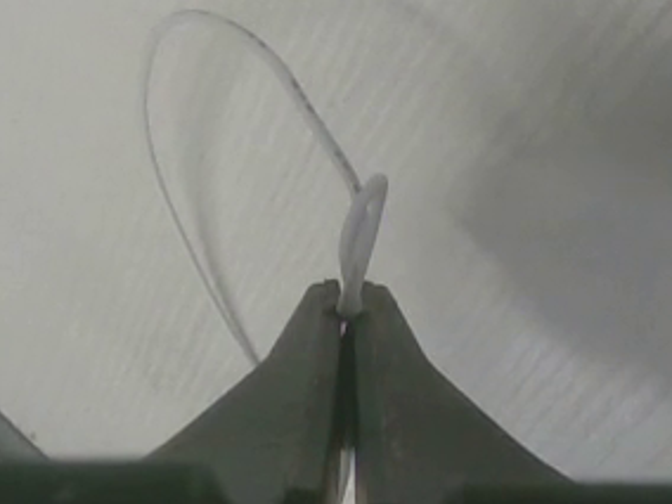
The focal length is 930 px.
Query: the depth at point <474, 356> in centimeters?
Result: 18.2 centimetres.
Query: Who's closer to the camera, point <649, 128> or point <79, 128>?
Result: Point <649, 128>.
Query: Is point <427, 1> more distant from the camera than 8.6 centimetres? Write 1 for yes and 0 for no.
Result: 1
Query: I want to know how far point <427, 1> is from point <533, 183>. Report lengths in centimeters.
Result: 3.9 centimetres.
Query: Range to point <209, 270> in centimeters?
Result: 20.7 centimetres.
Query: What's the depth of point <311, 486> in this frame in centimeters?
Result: 7.7 centimetres.
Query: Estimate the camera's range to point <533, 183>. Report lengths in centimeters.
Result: 16.8 centimetres.
